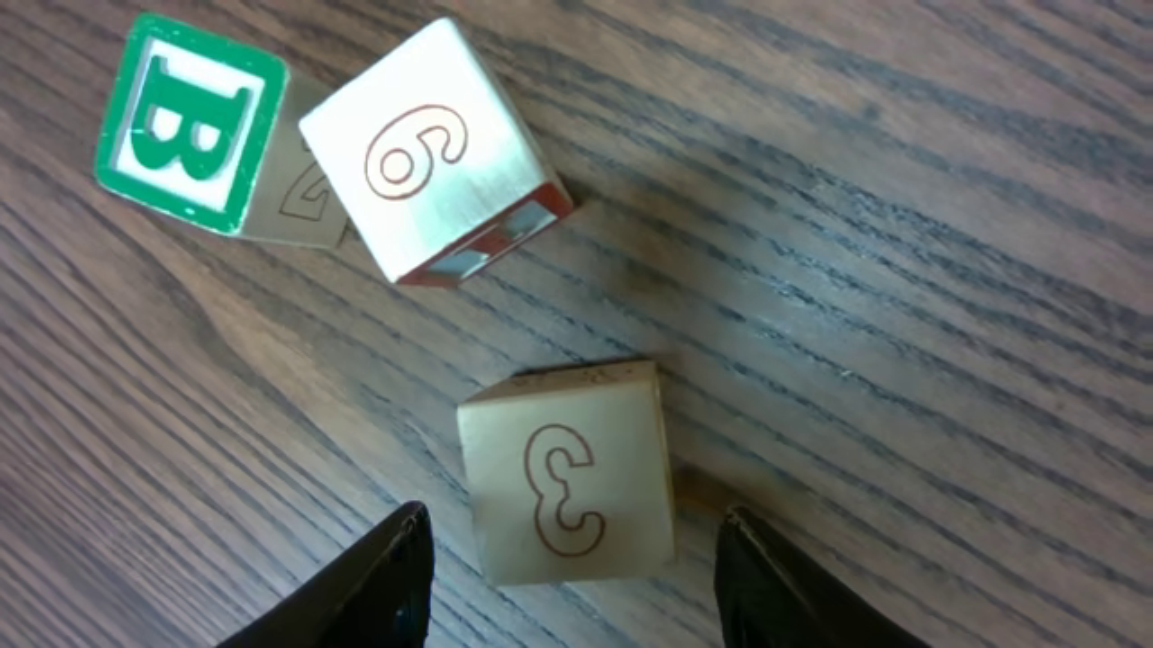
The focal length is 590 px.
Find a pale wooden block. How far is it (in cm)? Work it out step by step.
Location: (562, 431)
Edges: (471, 491), (668, 464)
Span in pixels = sqrt((668 - 471)^2 + (491 - 464)^2) = 199 px
True span ≈ 3.0 cm
Distance = focal length * true span / span in pixels = 590 * 3.0 / 199 = 8.9 cm
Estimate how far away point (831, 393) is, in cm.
10.9
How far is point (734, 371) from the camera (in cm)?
11.1
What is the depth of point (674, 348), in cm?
11.3
